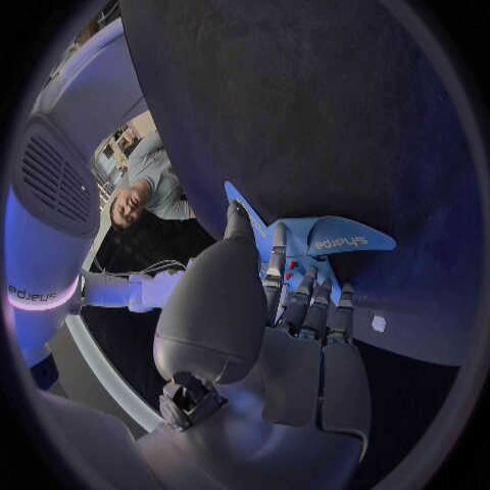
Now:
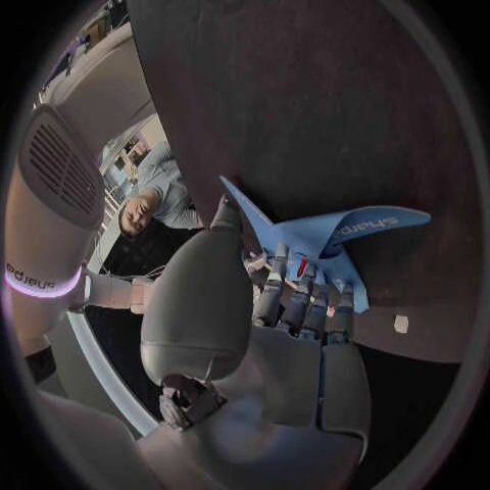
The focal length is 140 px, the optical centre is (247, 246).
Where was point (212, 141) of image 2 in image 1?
[208, 148]
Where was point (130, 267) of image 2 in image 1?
[122, 259]
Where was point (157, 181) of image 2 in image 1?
[148, 172]
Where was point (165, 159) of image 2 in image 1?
[156, 149]
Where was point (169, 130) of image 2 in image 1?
[163, 129]
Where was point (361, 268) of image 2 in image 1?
[343, 271]
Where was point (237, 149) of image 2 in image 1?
[232, 160]
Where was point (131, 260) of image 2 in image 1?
[122, 252]
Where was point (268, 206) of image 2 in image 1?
[261, 211]
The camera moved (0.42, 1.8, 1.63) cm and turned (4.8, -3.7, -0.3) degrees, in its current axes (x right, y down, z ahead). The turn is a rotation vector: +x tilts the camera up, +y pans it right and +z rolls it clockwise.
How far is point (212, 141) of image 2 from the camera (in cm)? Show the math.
In image 1: (208, 148)
Lens distortion: too large to triangulate
Estimated depth ≈ 15.3 cm
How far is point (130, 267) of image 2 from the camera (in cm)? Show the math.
In image 1: (122, 259)
Lens distortion: too large to triangulate
Estimated depth ≈ 107.7 cm
